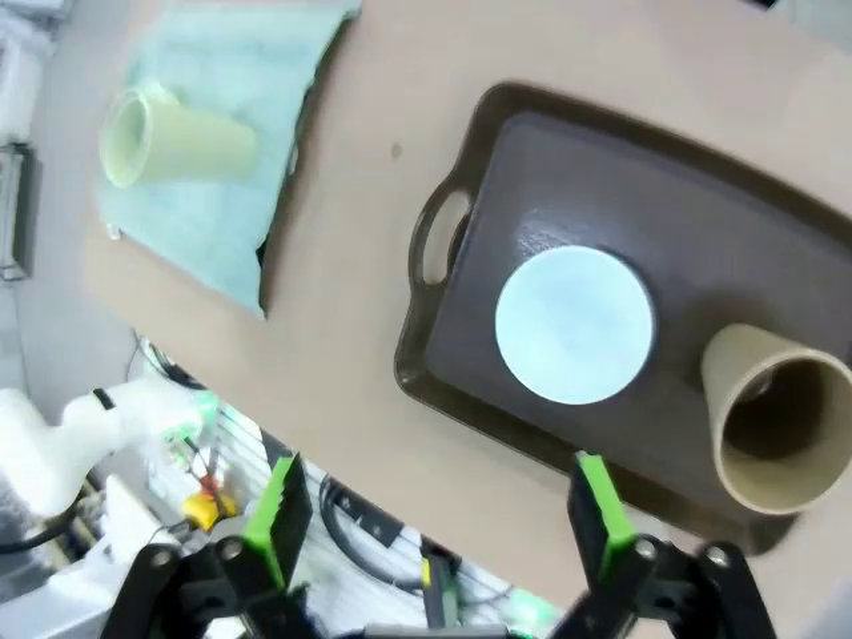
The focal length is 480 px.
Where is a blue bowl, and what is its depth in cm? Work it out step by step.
Location: (574, 324)
Endpoints: (495, 324), (654, 324)
Span in the image = 654 − 495 = 159 px
Physical span ≈ 11.5 cm
Distance = focal length × physical span ÷ span in the image = 480 × 11.5 ÷ 159 = 34.7 cm
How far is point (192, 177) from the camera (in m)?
0.433
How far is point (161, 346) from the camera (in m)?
0.637
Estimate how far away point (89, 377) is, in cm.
244.2
